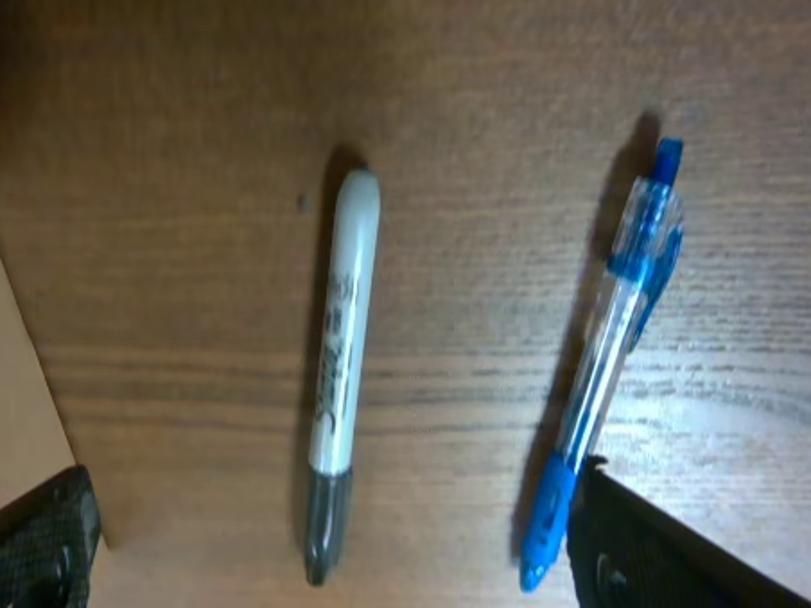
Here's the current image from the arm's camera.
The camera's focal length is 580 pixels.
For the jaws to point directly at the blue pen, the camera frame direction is up.
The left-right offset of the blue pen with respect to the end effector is 7.5 cm right.
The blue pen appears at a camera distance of 13.9 cm.
